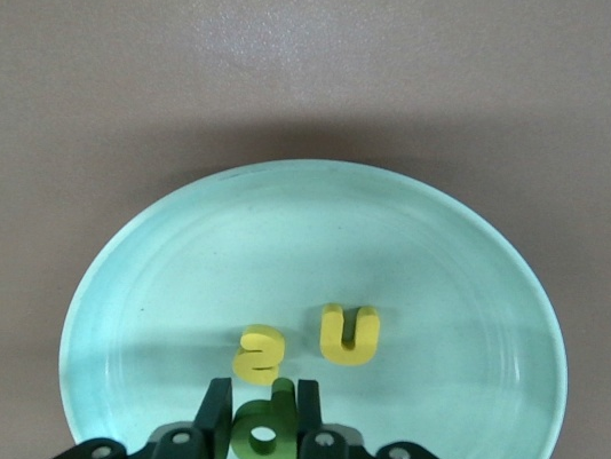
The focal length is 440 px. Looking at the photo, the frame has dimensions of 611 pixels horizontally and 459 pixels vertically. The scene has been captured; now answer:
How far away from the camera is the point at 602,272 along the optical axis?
17.7 cm

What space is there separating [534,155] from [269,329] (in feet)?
0.404

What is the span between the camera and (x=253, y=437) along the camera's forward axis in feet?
0.475

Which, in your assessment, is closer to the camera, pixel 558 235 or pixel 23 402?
pixel 558 235

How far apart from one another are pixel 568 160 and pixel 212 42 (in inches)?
5.39

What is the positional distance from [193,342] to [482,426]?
12.9cm

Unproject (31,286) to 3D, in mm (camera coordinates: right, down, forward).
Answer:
(-121, 25, 191)

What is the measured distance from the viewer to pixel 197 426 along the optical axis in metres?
0.121

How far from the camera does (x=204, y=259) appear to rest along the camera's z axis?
17.7 centimetres

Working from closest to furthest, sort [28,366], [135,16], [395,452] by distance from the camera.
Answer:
[395,452]
[135,16]
[28,366]

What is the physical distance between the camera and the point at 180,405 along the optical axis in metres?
0.196

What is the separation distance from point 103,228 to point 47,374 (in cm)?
8.3

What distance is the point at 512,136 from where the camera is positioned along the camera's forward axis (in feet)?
0.538

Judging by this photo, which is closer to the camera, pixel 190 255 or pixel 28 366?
pixel 190 255

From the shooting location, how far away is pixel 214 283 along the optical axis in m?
0.181

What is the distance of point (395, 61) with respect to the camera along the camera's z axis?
159mm

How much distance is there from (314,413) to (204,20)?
137mm

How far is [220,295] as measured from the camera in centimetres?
18.2

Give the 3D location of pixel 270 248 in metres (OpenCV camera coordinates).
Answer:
(-0.014, 0.008, 0.176)

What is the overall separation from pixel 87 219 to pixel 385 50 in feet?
0.438

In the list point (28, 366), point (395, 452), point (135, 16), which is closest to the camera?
point (395, 452)

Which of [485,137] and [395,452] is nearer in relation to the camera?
[395,452]

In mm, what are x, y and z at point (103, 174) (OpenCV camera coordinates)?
(-80, -22, 175)
